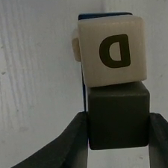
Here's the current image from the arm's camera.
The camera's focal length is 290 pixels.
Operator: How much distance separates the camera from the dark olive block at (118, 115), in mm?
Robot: around 134 millimetres
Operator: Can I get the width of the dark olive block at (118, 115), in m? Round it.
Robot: around 0.03 metres
